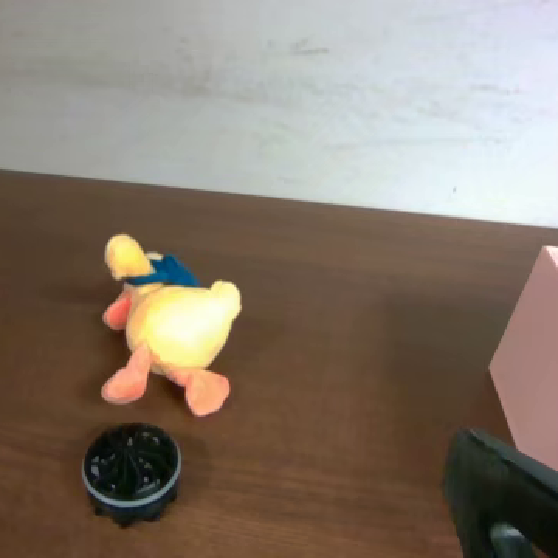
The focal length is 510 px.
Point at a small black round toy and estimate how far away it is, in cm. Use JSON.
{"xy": [132, 465], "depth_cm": 25.9}
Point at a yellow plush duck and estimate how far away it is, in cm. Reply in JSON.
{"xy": [172, 315], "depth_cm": 32.3}
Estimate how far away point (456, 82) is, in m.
0.51
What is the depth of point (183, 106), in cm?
58.2
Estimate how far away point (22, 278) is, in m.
0.45
